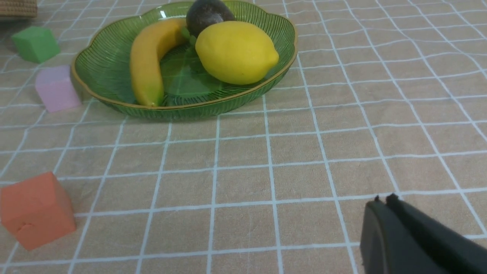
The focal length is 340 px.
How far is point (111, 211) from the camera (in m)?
0.274
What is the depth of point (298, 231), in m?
0.250
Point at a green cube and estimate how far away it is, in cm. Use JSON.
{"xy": [34, 41], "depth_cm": 44.6}
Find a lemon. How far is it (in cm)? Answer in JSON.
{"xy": [234, 46], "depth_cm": 34.9}
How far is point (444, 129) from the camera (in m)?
0.317
